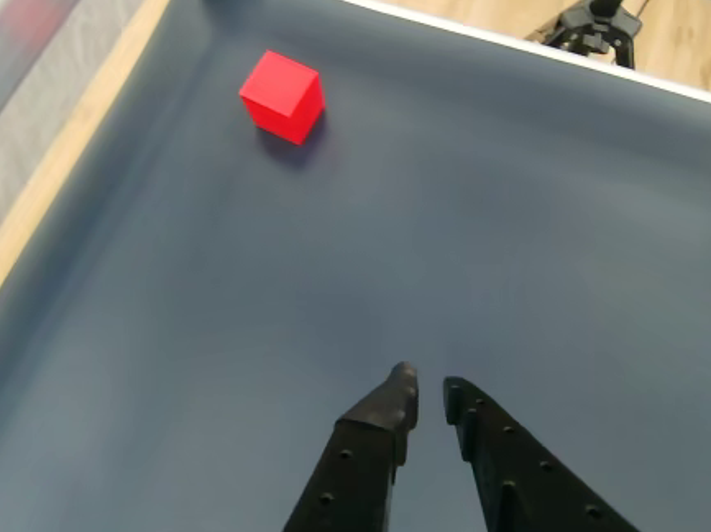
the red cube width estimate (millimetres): 42
